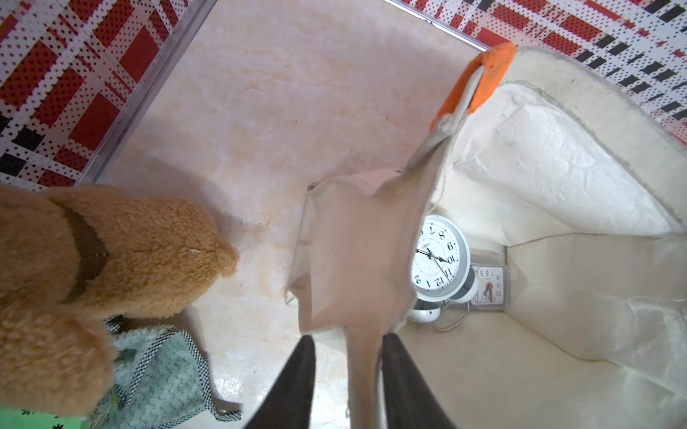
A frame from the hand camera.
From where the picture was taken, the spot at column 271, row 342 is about 11.8 in away.
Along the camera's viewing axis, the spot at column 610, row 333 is 9.3 in out.
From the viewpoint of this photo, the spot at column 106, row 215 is 7.7 in away.
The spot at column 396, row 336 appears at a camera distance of 3.6 in.
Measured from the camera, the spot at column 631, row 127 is 6.8 in away.
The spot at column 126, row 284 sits 7.8 in from the camera.
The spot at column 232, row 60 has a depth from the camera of 14.4 in.
